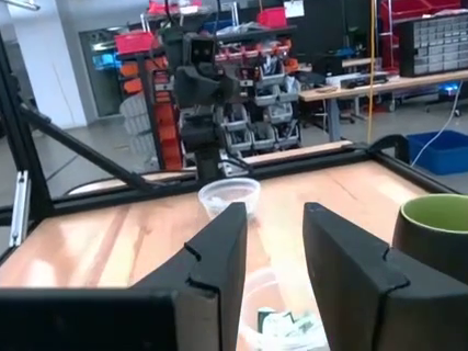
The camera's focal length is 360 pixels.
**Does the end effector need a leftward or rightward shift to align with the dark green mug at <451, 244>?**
right

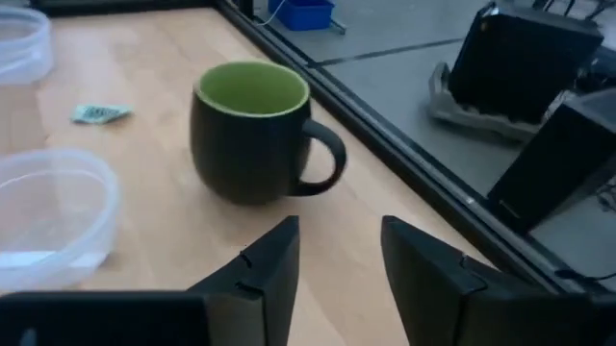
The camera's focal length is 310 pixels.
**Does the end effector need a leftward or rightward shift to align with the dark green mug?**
left

